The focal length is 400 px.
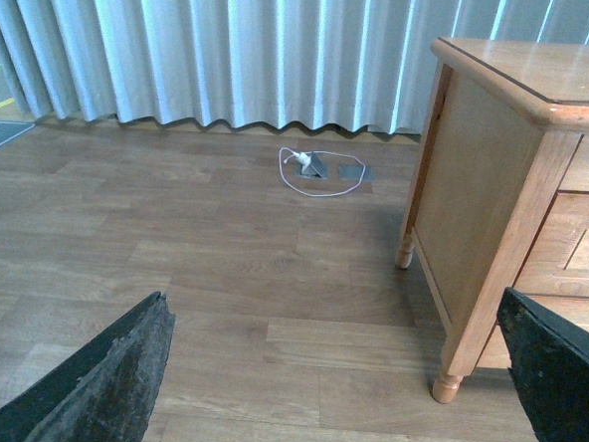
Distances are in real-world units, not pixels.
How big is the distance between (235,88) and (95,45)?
0.576 metres

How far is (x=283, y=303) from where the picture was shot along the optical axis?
877mm

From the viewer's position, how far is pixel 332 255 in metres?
1.029

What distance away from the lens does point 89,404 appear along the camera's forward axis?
6.5cm

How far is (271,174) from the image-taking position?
141.5cm

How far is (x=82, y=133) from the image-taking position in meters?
1.693

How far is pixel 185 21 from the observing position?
1503mm

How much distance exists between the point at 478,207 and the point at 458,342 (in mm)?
201

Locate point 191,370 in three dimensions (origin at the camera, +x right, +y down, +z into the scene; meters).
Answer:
(-0.188, 0.273, 0.714)

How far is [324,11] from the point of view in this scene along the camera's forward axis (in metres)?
1.488

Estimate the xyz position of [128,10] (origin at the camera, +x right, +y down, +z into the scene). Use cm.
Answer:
(-62.6, -79.6, 149.8)

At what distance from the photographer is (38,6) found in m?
1.498

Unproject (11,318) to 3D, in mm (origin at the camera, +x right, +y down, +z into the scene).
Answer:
(-587, 201, 807)

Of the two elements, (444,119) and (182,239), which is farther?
(182,239)

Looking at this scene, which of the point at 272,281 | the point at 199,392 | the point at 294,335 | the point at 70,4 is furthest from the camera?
the point at 70,4

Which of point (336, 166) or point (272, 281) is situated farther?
point (336, 166)

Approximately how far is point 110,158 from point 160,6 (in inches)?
23.57

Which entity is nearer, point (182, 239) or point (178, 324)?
point (178, 324)

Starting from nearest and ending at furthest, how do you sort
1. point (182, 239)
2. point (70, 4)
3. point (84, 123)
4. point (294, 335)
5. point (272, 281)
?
point (294, 335) < point (272, 281) < point (182, 239) < point (70, 4) < point (84, 123)

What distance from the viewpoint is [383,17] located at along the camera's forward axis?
1.523m

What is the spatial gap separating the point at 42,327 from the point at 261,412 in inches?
19.24

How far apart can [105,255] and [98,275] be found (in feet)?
0.249

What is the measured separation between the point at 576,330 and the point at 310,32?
64.59 inches
